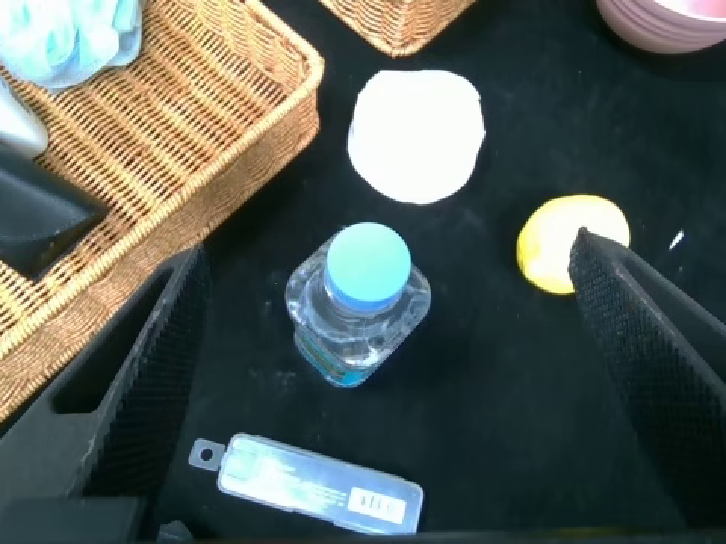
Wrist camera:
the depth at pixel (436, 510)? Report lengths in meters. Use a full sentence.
From where the picture was taken, pixel (436, 510) is about 0.305 meters away.
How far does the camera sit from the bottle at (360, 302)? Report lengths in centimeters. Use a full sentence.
The bottle at (360, 302) appears at a camera distance of 18.0 centimeters.
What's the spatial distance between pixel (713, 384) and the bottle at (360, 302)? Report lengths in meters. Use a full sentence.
The bottle at (360, 302) lies at a distance from pixel (713, 384) of about 0.117 meters.
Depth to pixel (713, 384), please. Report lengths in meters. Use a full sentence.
From the viewpoint of this photo, pixel (713, 384) is 0.078 meters away.
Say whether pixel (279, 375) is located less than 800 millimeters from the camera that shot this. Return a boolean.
true
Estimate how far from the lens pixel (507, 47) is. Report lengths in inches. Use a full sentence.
Along the camera's viewing axis, pixel (507, 47) is 16.9 inches out.
